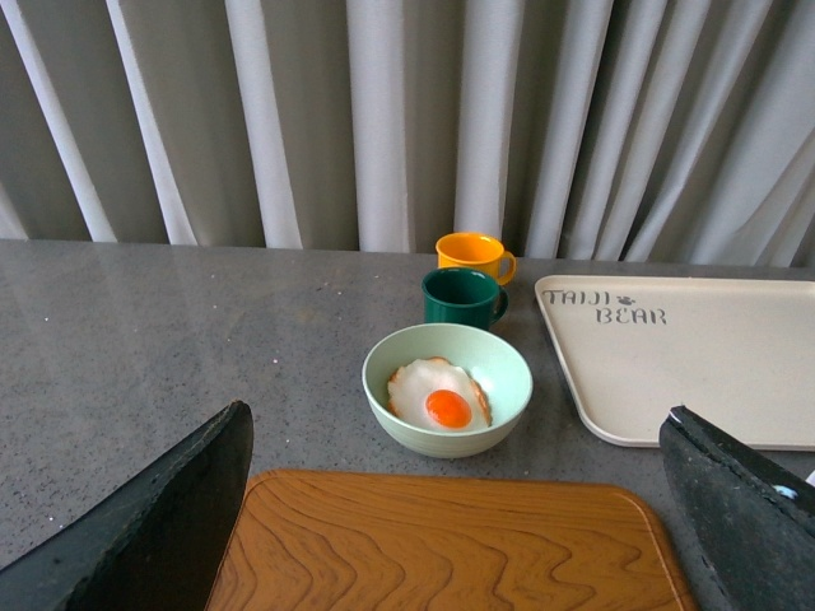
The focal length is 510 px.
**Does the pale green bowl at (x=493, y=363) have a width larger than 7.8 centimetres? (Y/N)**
Y

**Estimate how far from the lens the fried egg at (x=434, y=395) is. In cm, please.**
41.2 centimetres

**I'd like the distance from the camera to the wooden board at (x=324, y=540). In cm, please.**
32.0 centimetres

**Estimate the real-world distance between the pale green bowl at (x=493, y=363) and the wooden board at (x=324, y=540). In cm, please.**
19.8 centimetres

